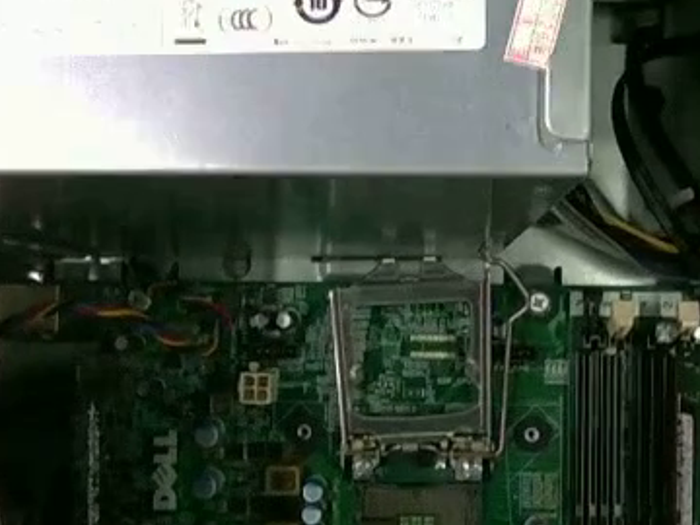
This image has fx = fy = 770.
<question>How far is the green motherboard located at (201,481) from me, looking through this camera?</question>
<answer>about 25.3 cm</answer>
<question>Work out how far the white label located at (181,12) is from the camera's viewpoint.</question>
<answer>about 12.0 cm</answer>
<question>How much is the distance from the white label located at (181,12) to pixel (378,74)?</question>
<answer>about 3.1 cm</answer>
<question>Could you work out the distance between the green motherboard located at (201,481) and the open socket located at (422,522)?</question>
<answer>about 7.4 cm</answer>
